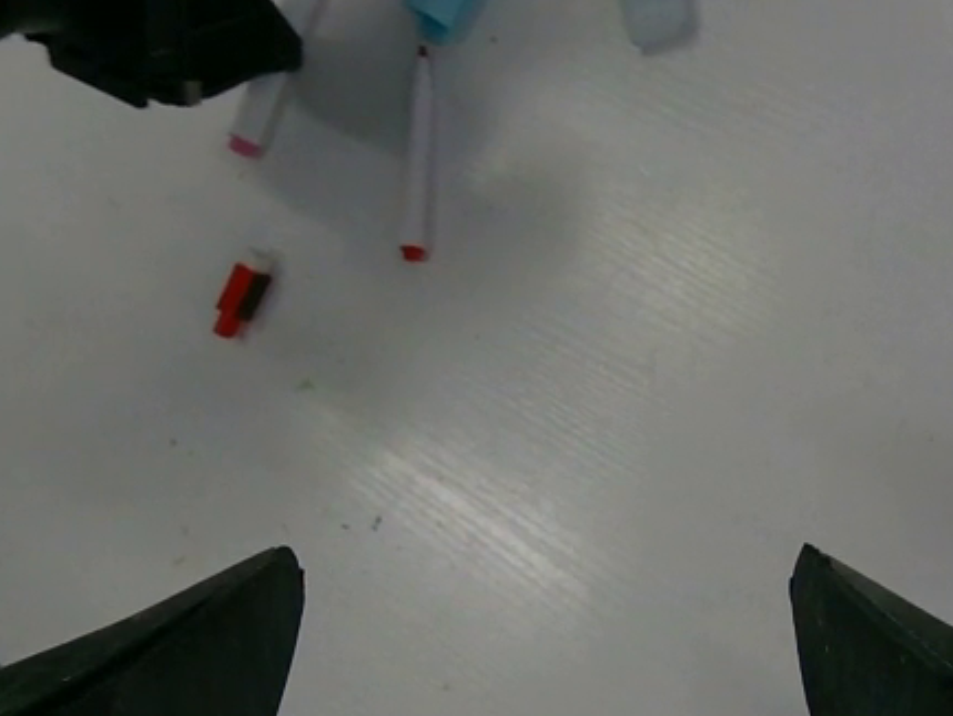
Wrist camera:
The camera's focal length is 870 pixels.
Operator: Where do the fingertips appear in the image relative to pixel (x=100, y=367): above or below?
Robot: below
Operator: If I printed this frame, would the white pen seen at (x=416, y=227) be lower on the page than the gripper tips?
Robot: no
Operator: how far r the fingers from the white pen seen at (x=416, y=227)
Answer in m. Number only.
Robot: 0.241
